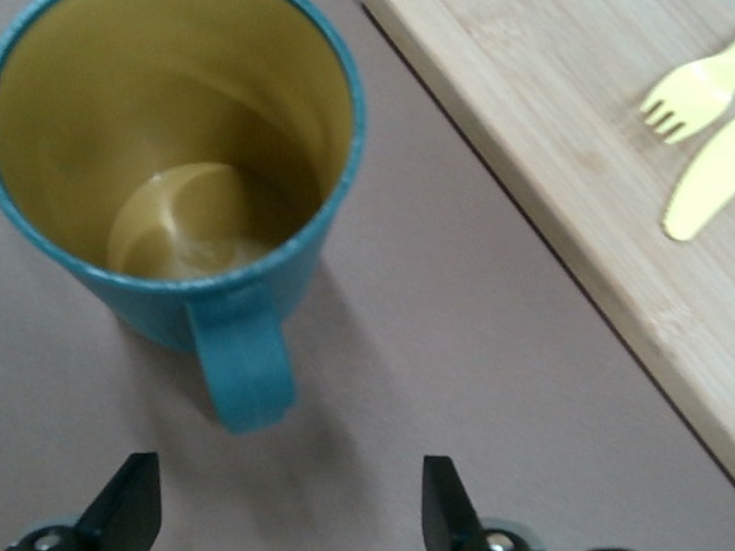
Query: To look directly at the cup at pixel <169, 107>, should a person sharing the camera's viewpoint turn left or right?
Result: left
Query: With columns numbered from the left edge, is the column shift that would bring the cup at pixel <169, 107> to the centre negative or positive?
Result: positive
